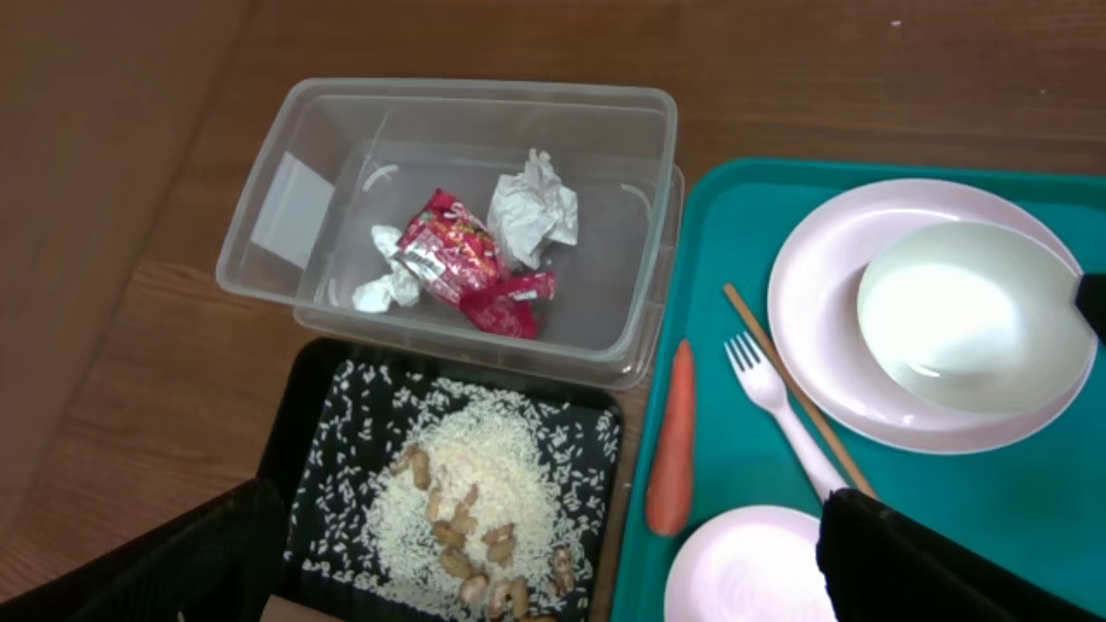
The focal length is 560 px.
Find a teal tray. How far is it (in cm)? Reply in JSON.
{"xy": [1011, 500], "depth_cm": 33.3}
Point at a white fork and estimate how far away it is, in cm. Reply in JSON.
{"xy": [757, 377], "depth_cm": 38.4}
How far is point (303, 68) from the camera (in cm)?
60.4
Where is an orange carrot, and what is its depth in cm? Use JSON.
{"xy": [669, 493], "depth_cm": 35.9}
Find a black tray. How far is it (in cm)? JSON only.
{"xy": [313, 590], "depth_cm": 42.3}
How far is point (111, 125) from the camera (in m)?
0.55
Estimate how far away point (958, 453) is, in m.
0.33
